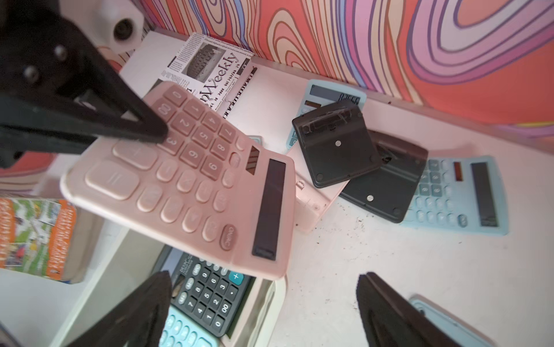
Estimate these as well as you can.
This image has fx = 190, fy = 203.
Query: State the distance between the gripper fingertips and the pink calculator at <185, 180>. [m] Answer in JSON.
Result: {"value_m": 0.083}
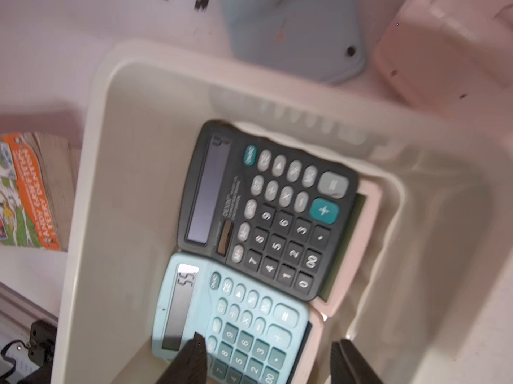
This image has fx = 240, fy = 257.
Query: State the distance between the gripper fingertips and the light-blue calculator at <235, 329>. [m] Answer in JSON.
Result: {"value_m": 0.166}
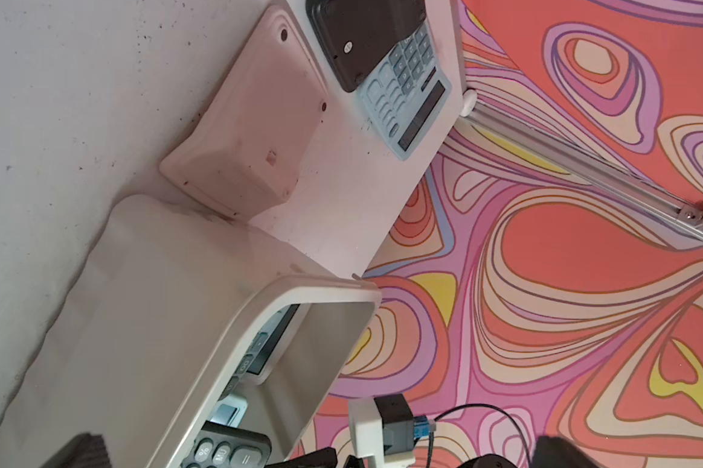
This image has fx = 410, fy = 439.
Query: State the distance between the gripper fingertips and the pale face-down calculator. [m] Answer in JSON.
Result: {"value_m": 0.248}
